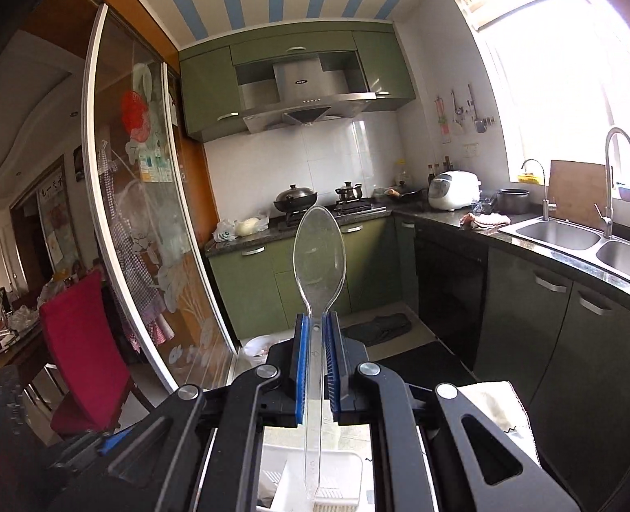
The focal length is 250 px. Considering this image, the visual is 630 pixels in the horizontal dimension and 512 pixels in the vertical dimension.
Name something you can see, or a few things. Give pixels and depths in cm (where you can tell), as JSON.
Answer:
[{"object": "clear plastic spoon", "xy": [319, 253]}, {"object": "container", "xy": [343, 470], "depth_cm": 13.6}, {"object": "red chair", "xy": [82, 339]}]

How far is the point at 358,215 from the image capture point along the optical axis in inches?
62.71

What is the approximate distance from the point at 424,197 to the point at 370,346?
109.8cm

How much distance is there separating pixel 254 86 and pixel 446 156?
1.604 metres

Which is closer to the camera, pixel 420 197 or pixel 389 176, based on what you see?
pixel 420 197

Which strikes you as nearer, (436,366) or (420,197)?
(436,366)

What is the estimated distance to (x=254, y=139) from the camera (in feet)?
6.104

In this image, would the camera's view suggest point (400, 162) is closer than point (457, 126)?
No

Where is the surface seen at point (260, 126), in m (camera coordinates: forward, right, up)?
(1.693, -0.413, 0.984)

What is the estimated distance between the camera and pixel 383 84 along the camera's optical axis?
1503mm

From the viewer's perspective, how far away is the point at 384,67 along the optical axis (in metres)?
1.459

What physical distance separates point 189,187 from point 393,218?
137.0 cm

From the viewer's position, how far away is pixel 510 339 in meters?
0.694

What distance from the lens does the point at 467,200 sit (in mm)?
1174

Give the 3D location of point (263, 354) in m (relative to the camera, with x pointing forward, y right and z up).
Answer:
(1.484, -0.328, -0.624)

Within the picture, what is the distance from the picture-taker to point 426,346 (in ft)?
4.447

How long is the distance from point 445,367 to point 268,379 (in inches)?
55.08

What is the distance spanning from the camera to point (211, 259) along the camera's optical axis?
4.992 feet
